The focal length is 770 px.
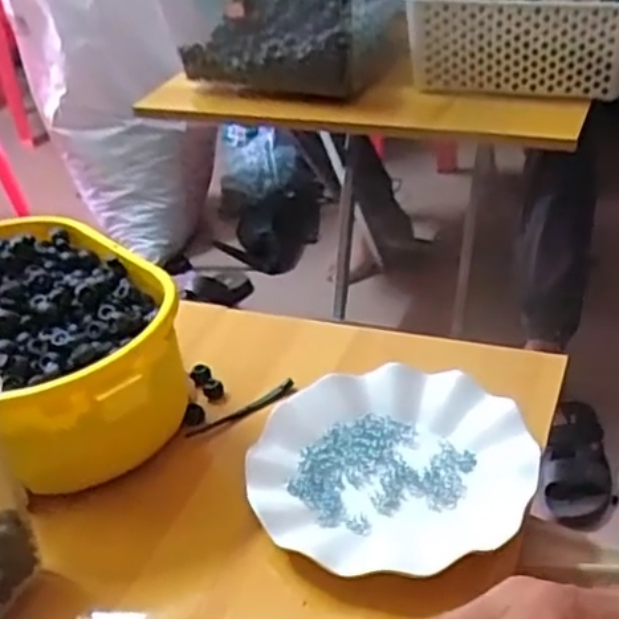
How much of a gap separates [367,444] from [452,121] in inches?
23.43

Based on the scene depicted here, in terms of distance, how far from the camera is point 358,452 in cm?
51.6

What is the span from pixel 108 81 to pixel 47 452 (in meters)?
1.386

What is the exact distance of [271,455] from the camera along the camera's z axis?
51.2cm

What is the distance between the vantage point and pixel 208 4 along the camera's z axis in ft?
3.931

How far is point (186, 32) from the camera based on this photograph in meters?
1.240

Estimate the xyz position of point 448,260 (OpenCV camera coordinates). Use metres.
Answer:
(0.304, -0.092, 1.678)

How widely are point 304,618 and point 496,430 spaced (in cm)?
18.2

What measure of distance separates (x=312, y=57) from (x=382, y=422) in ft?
2.134

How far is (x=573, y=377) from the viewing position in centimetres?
145.0

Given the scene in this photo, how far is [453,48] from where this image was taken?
1.037m

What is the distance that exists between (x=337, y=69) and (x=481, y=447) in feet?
2.280

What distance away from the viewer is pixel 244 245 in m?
1.809

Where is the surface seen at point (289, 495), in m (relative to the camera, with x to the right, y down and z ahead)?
(-0.012, 0.120, 0.483)

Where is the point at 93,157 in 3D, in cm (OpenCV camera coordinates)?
(-44.9, -30.1, 182.0)

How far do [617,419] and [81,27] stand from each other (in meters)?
1.283

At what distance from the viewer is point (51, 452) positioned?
19.07 inches

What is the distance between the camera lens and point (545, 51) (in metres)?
1.014
